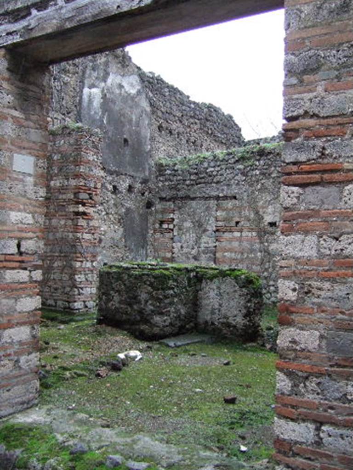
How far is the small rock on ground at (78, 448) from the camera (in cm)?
320.7
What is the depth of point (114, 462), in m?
3.051
